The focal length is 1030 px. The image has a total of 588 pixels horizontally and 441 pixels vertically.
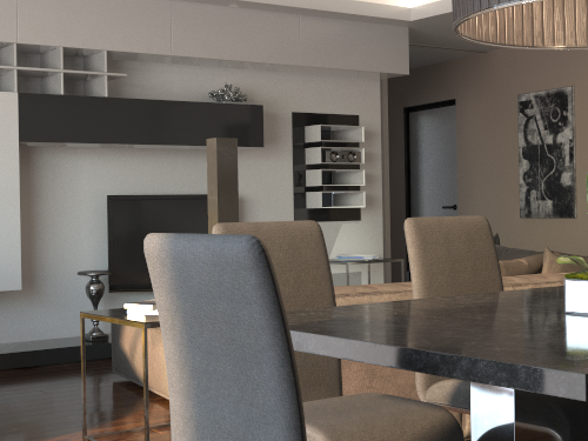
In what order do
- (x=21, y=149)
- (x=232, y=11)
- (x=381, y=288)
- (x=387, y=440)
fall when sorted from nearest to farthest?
(x=387, y=440)
(x=381, y=288)
(x=21, y=149)
(x=232, y=11)

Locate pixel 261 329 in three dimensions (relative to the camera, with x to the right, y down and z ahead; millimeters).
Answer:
(-50, 167, 1580)

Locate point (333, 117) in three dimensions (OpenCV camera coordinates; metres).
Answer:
(0.33, -0.87, 8.69)

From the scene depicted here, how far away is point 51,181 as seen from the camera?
724 centimetres

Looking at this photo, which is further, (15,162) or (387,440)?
(15,162)

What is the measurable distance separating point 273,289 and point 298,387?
16 centimetres

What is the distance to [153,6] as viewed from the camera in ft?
23.9

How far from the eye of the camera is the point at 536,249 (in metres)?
9.61

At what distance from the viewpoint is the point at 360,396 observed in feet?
9.19

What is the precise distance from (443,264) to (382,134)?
246 inches

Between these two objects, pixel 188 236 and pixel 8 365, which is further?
pixel 8 365

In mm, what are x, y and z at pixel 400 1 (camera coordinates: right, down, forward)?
(880, -1805, 8508)

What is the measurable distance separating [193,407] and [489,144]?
28.7ft

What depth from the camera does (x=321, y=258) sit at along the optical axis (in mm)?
2979

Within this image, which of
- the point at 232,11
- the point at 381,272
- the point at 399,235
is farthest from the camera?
the point at 399,235

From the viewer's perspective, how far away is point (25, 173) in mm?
7131

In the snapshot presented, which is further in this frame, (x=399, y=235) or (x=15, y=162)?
(x=399, y=235)

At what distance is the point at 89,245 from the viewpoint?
7.41 metres

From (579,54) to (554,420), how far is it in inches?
292

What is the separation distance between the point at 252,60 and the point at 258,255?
250 inches

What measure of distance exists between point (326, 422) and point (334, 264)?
582 centimetres

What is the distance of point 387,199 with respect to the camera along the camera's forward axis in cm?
944

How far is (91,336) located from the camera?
7.04 m
